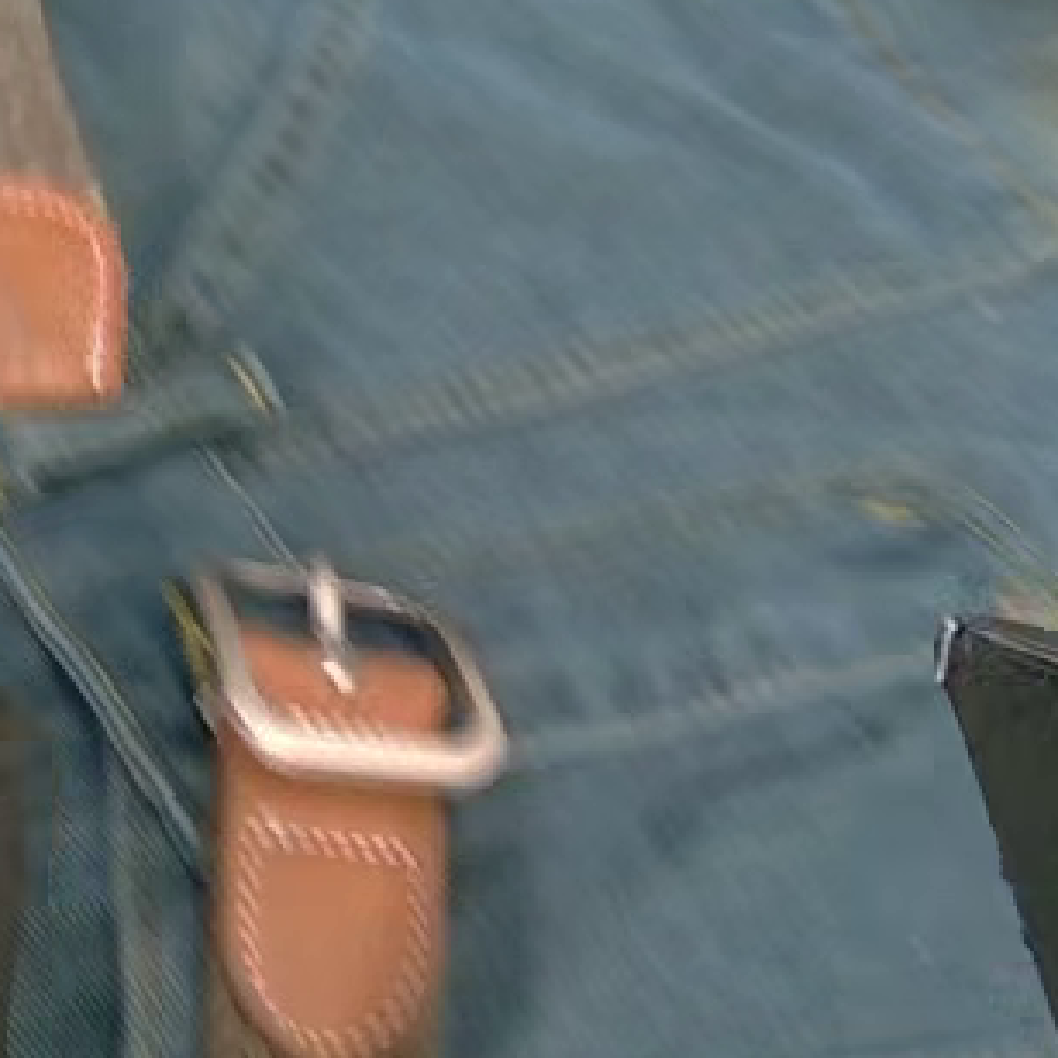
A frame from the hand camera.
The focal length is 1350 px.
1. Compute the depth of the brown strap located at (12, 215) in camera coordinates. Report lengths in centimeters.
approximately 22.3 centimeters
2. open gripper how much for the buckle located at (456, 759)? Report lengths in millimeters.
approximately 41 millimeters
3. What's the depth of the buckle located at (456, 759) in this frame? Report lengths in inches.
approximately 7.4 inches
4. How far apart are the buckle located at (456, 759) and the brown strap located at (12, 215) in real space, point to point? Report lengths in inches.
approximately 4.6 inches
